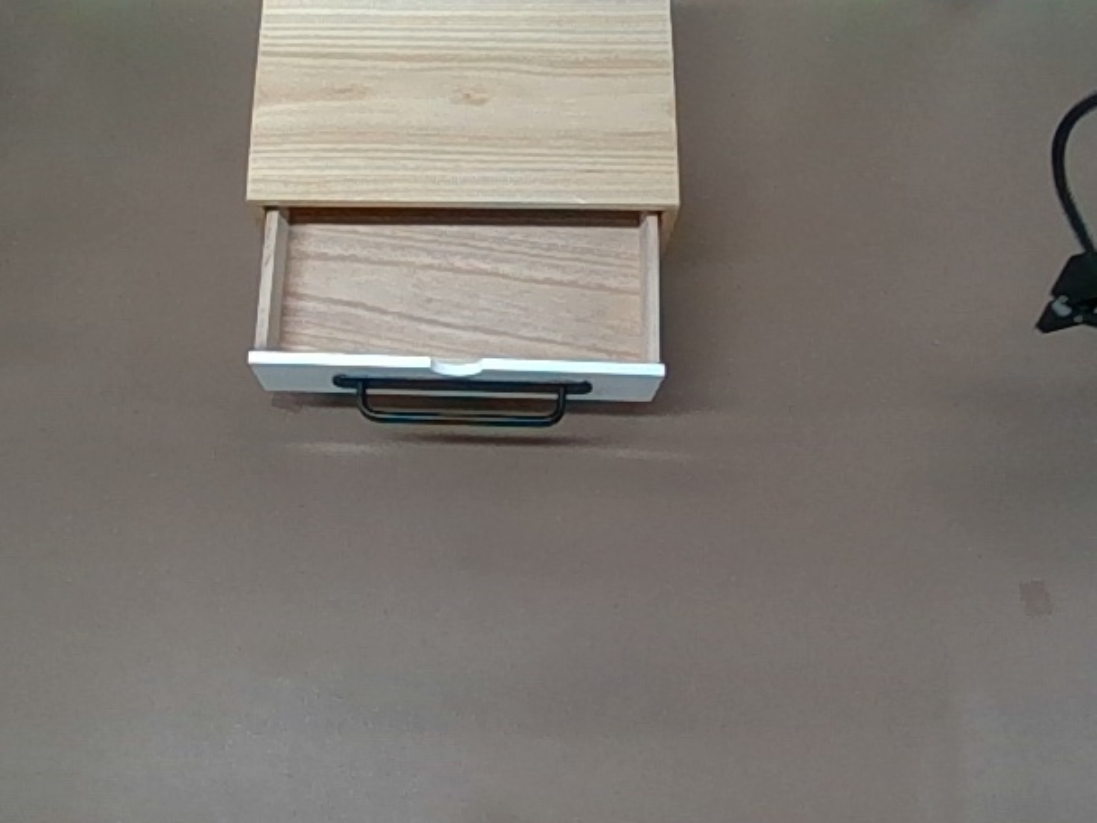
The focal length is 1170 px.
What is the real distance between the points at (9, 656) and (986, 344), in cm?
94.5
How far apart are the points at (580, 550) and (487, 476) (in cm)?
10.9
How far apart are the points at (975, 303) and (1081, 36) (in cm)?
34.0
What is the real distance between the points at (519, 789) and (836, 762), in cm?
27.2
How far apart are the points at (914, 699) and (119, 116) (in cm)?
94.5
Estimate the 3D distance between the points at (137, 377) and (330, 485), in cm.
21.5
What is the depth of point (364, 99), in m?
0.97
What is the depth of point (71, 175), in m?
1.19
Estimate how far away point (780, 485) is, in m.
1.08
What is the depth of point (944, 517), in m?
1.07
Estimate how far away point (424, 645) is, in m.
1.03
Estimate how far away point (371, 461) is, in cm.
109.3
